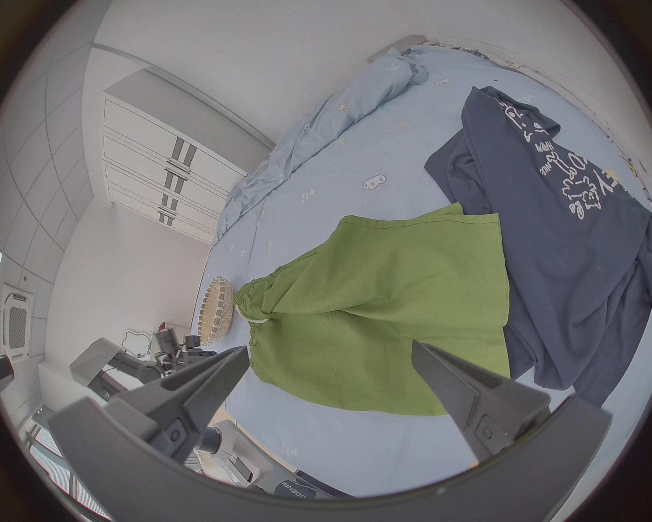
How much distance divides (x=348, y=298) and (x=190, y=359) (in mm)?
387

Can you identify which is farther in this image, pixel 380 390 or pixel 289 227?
pixel 289 227

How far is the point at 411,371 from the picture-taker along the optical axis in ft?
0.589

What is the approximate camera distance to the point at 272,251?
0.527 meters

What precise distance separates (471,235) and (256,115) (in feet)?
6.095

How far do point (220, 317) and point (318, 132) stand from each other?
0.720 metres

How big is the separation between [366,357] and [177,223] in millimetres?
2551

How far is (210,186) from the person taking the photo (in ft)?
4.445

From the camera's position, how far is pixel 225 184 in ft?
4.467

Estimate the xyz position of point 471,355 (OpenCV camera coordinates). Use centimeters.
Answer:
(15.5, 9.9, 13.7)

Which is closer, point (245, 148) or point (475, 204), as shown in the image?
point (475, 204)

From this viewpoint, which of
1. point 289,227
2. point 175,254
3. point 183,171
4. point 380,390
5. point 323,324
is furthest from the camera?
point 175,254

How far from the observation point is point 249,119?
4.164ft

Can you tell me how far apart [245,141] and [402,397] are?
1892 mm

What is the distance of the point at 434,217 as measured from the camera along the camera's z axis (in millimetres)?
204

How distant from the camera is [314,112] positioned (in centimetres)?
60.5

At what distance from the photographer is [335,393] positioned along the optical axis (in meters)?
0.218

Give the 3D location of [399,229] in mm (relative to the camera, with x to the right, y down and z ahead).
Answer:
(107, -46, 239)

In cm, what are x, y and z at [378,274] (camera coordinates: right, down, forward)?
(6.8, 1.6, 21.7)

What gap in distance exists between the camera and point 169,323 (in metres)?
2.245

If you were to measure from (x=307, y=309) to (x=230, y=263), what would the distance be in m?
0.669

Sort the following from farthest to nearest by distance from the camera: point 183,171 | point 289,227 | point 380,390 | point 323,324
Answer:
point 183,171, point 289,227, point 323,324, point 380,390
